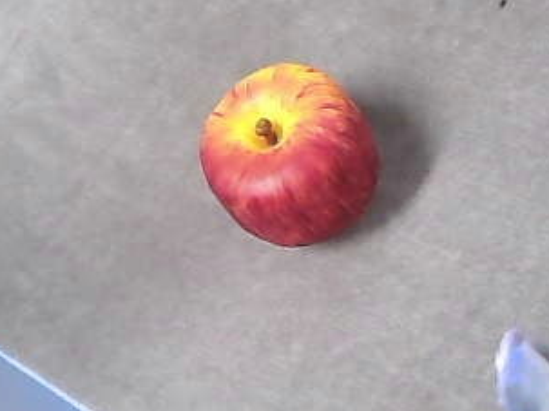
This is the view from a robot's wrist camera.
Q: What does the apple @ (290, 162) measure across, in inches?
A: My estimate is 2.5 in.
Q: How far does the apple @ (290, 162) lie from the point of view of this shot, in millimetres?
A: About 311 mm.
